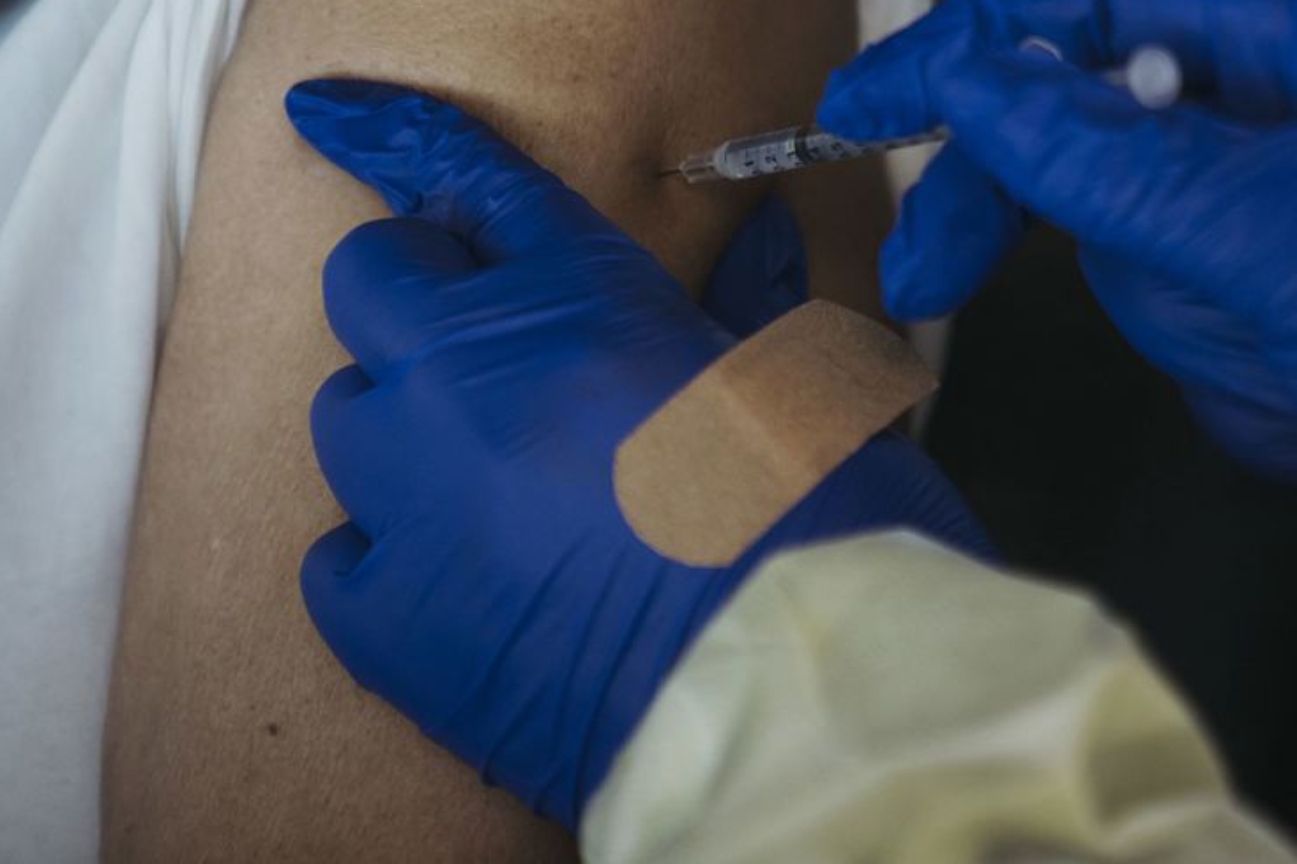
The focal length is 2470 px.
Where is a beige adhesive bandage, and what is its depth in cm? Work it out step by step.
Position in the image: (762, 430)
Edges: (631, 527), (893, 336)
Apparent size = √((893 − 631)² + (527 − 336)²) = 324 px
Actual size ≈ 6.2 cm
Distance = focal length × actual size / apparent size = 2470 × 6.2 / 324 = 47.3 cm
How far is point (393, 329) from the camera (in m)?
0.496
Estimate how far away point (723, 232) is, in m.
0.559
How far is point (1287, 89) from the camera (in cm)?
48.5
